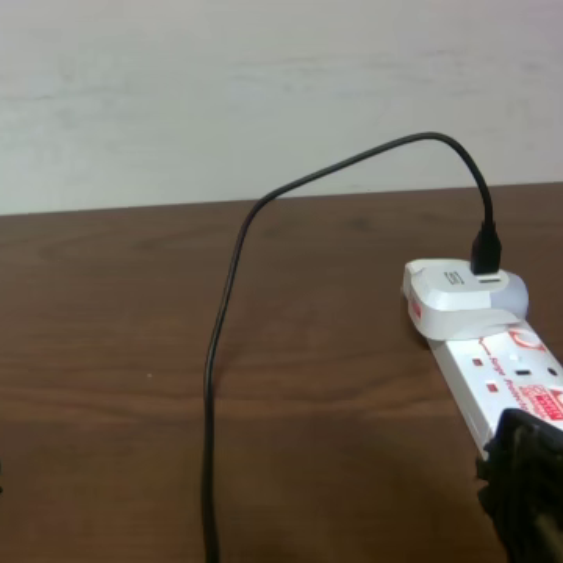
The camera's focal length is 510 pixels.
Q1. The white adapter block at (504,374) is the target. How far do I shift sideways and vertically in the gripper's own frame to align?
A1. right 162 mm; down 101 mm

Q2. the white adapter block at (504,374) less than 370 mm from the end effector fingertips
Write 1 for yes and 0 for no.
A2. 1

